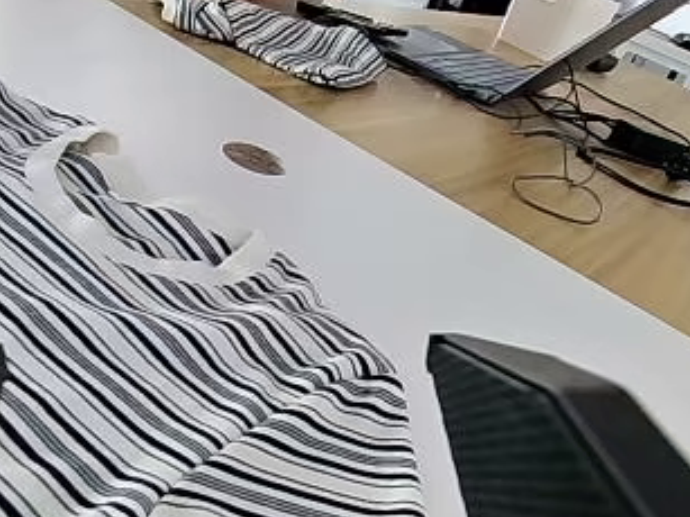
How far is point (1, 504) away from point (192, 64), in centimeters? 47.6 cm
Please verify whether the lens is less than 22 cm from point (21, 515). yep
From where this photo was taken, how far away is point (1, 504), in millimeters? 174 mm
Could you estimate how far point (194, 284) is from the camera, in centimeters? 30.2 cm
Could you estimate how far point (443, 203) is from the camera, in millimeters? 509 mm
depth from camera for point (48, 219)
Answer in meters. 0.302 m
